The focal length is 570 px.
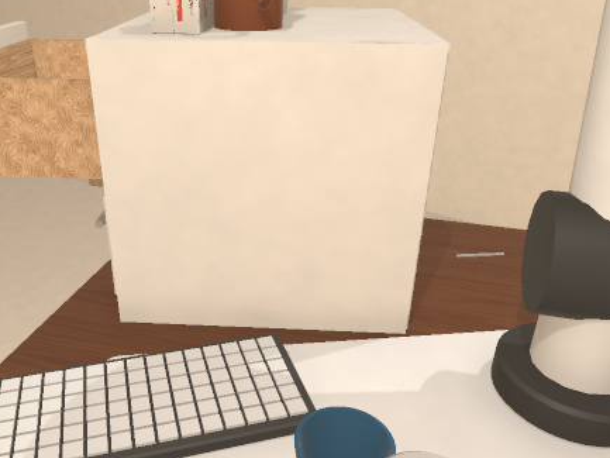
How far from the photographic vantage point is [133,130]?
53.4 centimetres

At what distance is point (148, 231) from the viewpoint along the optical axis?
1.910 feet

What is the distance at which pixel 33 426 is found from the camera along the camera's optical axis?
46.3 centimetres

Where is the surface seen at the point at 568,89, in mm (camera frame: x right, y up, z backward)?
(1090, 581, -2478)

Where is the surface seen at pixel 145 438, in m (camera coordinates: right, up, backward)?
(-0.132, -0.173, -0.459)

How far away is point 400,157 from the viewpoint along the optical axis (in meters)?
0.551

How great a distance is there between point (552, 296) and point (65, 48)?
685 millimetres

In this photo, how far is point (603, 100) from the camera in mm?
463

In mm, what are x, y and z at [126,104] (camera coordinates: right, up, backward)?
(-168, 116, -523)

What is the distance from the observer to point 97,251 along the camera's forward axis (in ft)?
8.094

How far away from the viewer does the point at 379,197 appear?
56.9 centimetres

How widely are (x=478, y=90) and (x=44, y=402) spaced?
2.521 m

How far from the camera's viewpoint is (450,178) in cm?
288.0

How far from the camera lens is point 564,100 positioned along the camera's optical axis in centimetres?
250.1

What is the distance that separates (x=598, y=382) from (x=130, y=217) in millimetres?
458
